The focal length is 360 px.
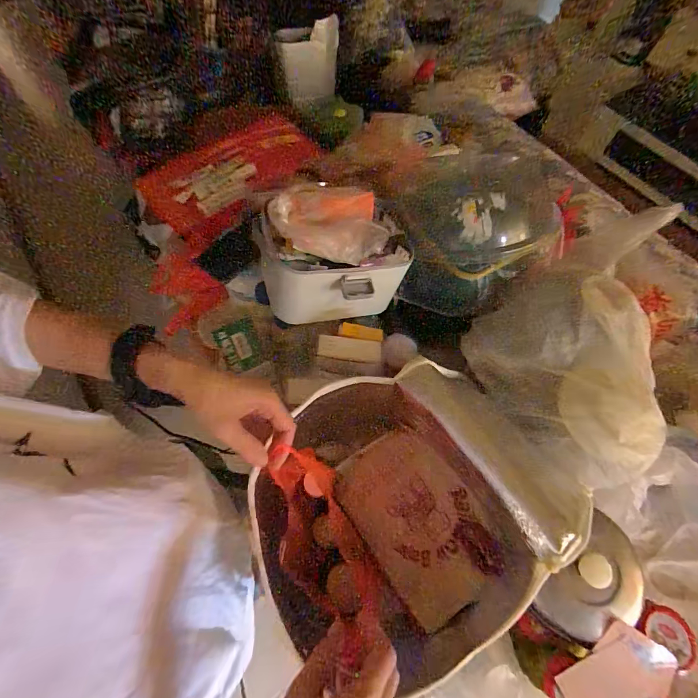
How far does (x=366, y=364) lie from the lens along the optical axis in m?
0.585

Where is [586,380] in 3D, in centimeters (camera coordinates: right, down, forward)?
(31.5, 4.2, 47.7)

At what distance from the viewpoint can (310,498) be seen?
19.57 inches

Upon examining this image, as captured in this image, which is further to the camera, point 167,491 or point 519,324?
point 519,324

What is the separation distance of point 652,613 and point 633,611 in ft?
0.141

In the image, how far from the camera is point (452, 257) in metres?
0.557

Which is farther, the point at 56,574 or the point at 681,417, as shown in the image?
the point at 681,417

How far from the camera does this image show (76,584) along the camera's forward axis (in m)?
0.219

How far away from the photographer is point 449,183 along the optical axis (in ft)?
1.585

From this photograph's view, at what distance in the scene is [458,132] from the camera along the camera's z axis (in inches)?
16.36

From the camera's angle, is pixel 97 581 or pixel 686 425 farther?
pixel 686 425

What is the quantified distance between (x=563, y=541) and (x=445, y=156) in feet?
1.461

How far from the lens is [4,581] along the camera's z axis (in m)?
0.182

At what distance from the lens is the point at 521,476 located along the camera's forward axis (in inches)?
18.39

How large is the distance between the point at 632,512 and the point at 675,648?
0.159 metres

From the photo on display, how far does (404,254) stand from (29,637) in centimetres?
49.9

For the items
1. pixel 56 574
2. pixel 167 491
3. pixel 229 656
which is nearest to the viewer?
pixel 56 574

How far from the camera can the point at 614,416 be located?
0.453m

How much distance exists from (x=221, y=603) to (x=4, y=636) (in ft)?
0.870

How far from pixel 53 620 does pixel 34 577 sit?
2.8 cm

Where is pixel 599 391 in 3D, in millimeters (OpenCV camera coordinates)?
(327, 56, 469)

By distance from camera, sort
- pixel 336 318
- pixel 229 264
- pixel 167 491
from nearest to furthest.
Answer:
1. pixel 167 491
2. pixel 229 264
3. pixel 336 318

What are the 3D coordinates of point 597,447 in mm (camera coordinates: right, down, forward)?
(305, 121, 442)
